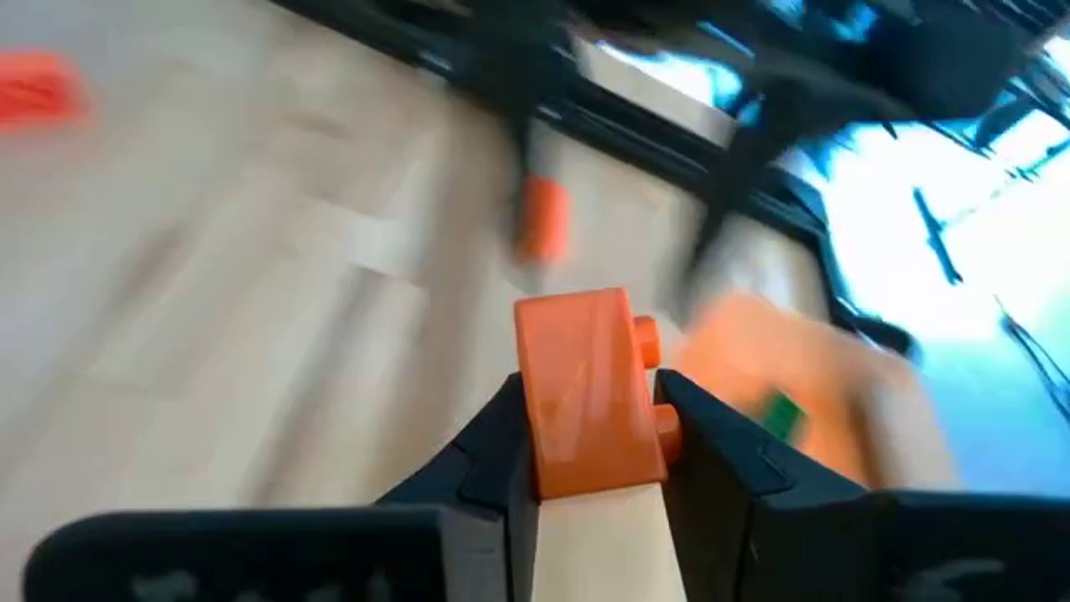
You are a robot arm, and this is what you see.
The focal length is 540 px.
How far should the jaws open to grab the red-orange block @ column 584, row 388, in cm? Answer: 2.1 centimeters
So how far away from us is the red-orange block @ column 584, row 388 in this picture, in cm? Answer: 8.6 centimeters
